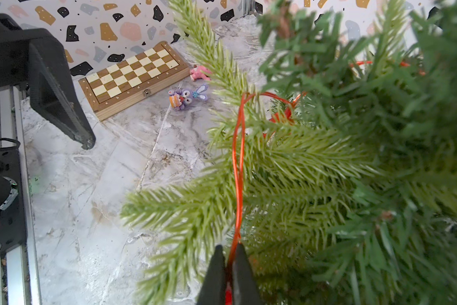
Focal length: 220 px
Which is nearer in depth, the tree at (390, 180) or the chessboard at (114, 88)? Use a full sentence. For the tree at (390, 180) versus the chessboard at (114, 88), closer to the camera is the tree.
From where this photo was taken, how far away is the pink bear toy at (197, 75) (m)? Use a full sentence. The range from the camera to the pink bear toy at (197, 75) is 0.572m.
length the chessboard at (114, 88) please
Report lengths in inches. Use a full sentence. Measured end to end, the chessboard at (114, 88) is approximately 9.6in.
